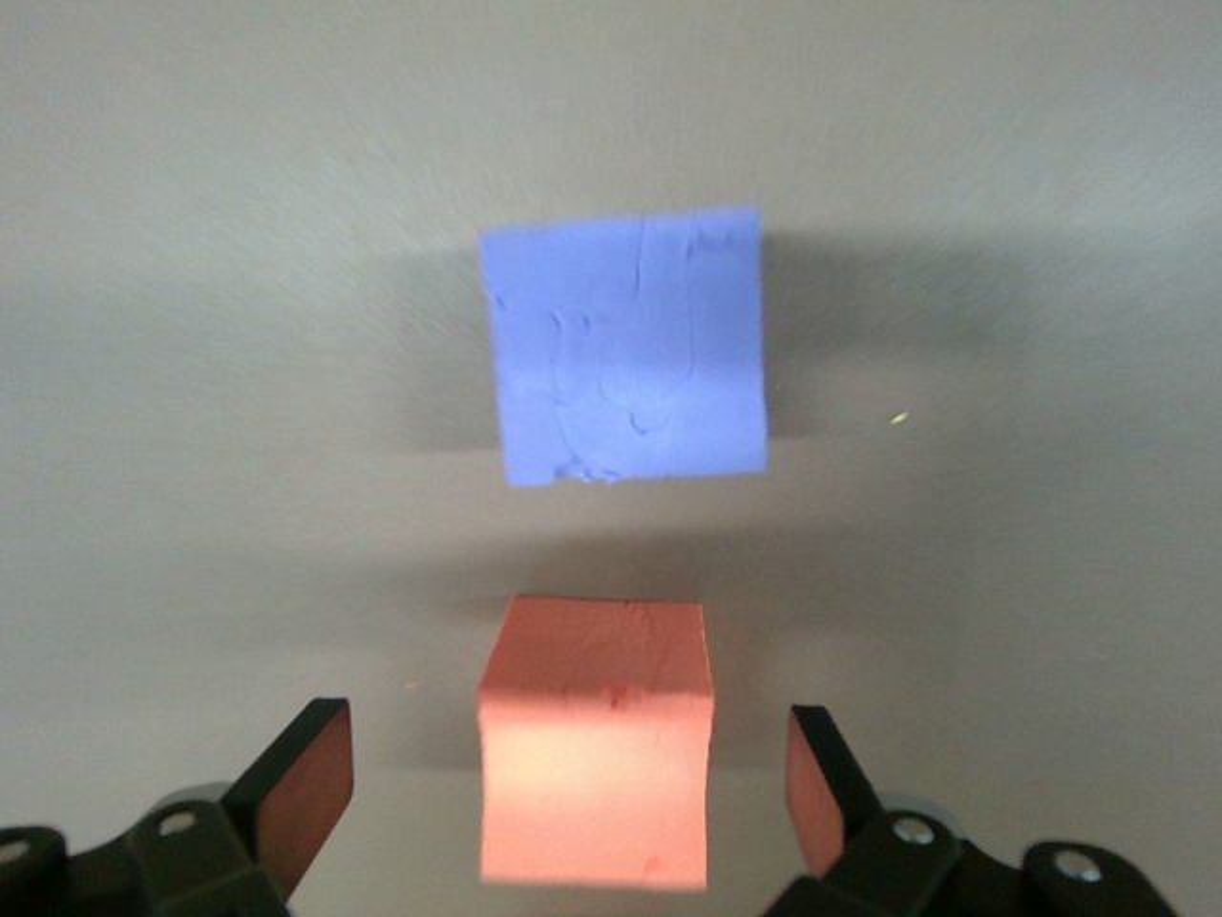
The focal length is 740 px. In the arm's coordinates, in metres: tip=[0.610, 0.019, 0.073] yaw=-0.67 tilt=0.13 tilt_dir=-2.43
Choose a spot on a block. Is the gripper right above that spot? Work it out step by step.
Block: at (596, 688)
Going straight down, the gripper lands at: (583, 660)
Gap right in the image ~ 0.004 m
Gap up in the image ~ -0.003 m
Image right, in the arm's axes = (cos(yaw), sin(yaw)) = (cos(-0.67), sin(-0.67)) = (0.784, -0.621)
Image up, in the arm's axes = (-sin(yaw), cos(yaw)) = (0.621, 0.784)
Move = gap right * image right + gap up * image up = 0.004 * (0.784, -0.621) + (-0.003) * (0.621, 0.784) = (0.001, -0.005) m
New position = tip + move = (0.610, 0.019) + (0.001, -0.005) = (0.611, 0.014) m
Length of the move = sqrt(0.001**2 + (-0.005)**2) = 0.005 m
Lined up (within 0.02 m)? 0.005 < 0.02, so yes
